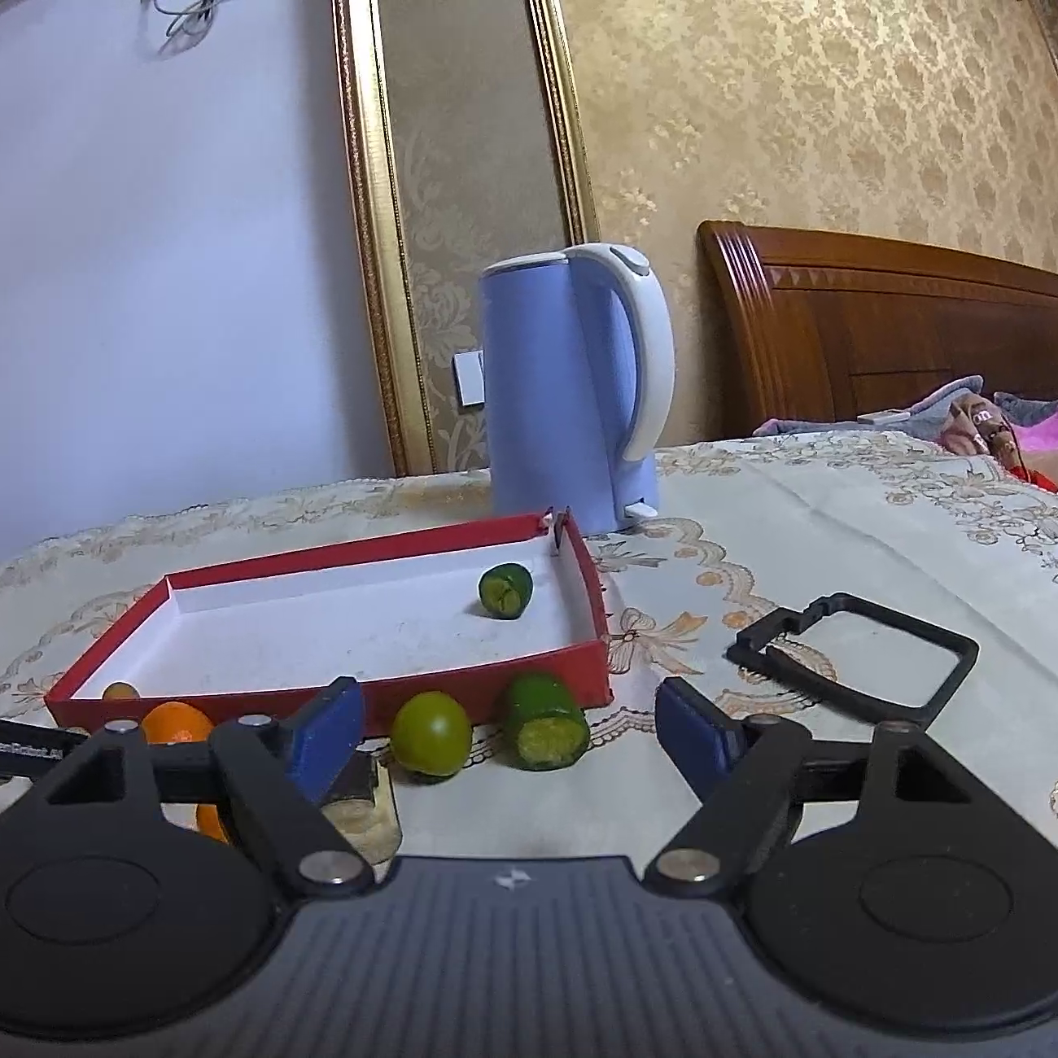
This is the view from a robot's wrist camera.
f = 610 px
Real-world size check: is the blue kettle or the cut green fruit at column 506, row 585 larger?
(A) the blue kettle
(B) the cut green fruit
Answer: (A)
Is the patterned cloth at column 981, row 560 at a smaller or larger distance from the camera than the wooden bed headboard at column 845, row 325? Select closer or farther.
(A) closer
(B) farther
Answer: (A)
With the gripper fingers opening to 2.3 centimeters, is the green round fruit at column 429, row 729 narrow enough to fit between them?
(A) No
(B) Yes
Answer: (A)
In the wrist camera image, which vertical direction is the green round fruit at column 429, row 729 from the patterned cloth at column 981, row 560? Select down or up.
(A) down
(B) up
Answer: (A)
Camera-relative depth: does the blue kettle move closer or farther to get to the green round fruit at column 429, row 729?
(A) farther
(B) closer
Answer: (B)
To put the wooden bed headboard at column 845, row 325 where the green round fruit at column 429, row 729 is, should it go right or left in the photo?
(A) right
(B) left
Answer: (B)
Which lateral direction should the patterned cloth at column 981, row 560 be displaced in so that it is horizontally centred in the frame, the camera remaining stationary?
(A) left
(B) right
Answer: (A)
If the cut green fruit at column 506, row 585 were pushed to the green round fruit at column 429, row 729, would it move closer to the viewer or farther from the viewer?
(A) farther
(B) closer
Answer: (B)
